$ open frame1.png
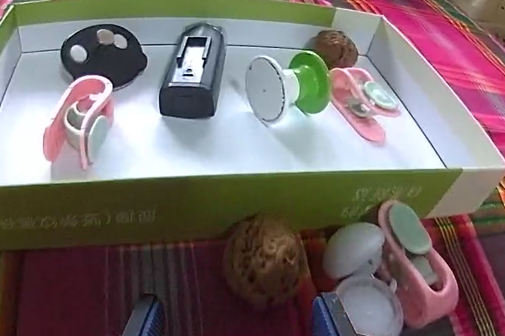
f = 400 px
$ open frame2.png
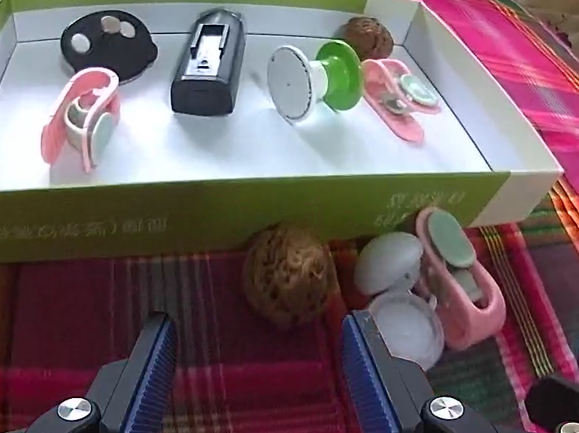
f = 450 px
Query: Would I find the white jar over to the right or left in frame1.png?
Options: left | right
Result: right
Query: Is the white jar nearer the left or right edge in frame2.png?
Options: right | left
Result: right
